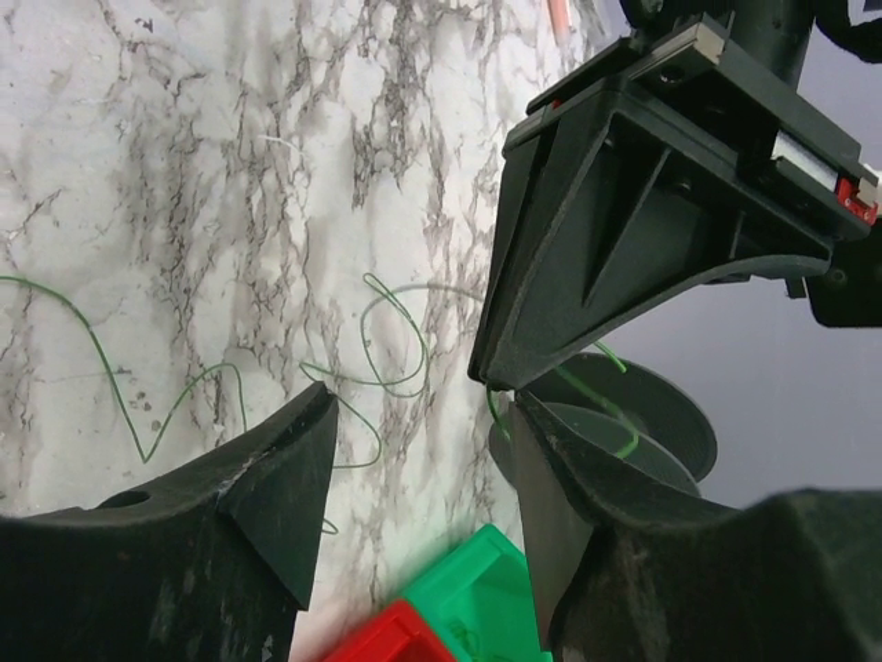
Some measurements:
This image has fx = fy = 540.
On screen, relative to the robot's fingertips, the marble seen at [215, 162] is higher.
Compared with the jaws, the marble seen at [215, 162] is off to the left.
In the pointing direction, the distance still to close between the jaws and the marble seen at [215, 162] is 21.5 centimeters.
